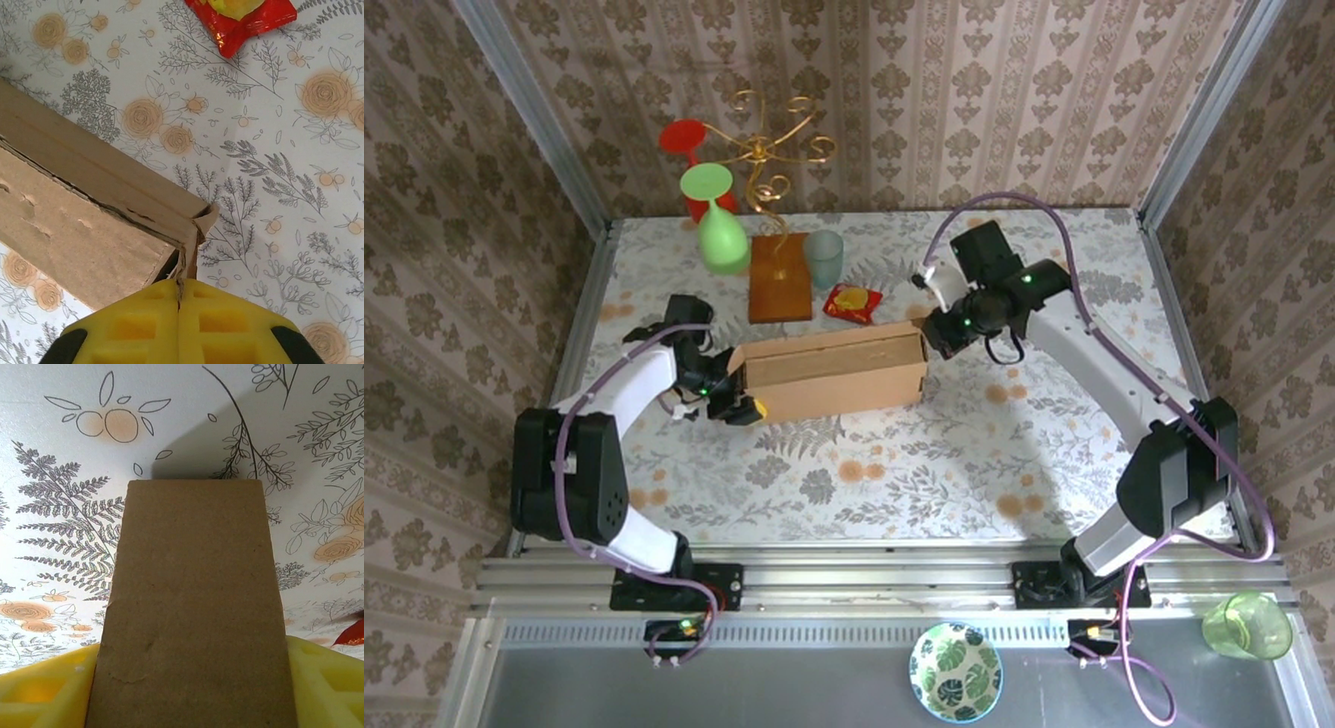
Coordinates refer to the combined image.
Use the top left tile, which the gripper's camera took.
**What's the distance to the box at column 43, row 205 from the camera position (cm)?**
12.1

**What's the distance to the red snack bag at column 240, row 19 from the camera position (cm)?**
26.3

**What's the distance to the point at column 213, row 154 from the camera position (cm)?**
28.0

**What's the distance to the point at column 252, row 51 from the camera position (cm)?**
28.4

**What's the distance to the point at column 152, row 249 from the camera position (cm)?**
10.7

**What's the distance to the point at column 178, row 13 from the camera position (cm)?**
29.7

